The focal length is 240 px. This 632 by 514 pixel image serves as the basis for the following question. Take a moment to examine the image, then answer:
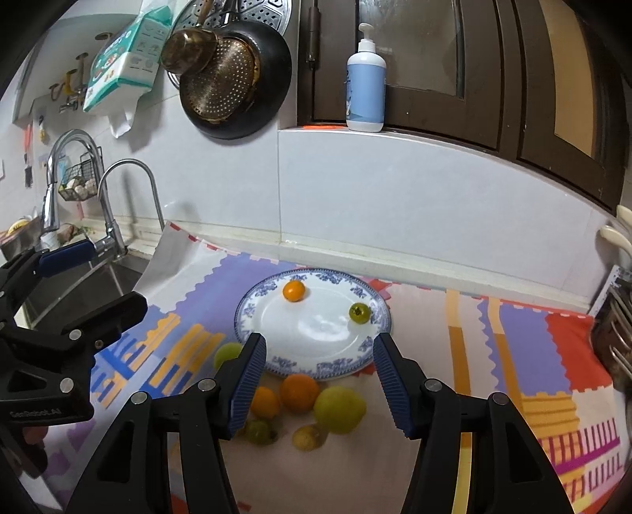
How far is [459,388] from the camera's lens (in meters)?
0.24

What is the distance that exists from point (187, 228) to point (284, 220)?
25.3 cm

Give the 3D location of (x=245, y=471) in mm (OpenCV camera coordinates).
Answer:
(-69, 188, 163)

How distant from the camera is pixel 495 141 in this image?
291 millimetres

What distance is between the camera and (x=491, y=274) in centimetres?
35.4

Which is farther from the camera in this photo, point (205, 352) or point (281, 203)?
point (281, 203)

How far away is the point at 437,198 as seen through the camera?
1.068 feet

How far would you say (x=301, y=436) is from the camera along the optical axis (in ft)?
0.61

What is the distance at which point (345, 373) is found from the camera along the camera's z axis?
25.5 centimetres

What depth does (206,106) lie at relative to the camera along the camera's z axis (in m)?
0.30

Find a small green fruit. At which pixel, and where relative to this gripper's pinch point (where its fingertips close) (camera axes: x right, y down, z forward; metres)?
(360, 313), offset (0.054, 0.020, 0.196)

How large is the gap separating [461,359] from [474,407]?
0.27m

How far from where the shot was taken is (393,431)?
205 mm

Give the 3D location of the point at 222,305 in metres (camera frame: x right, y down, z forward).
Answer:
(-0.153, 0.053, 0.361)

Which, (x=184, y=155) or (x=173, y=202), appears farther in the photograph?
(x=173, y=202)

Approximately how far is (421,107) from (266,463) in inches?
20.54

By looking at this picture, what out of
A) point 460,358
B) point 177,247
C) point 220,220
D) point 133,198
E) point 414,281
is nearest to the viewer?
point 460,358

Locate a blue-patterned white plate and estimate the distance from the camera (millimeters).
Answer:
(316, 340), 310 millimeters

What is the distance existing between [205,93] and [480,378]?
1.921ft

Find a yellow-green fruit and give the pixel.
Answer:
[340,409]

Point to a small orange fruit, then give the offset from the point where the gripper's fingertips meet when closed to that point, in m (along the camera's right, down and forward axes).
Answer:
(293, 291), offset (-0.040, -0.008, 0.233)
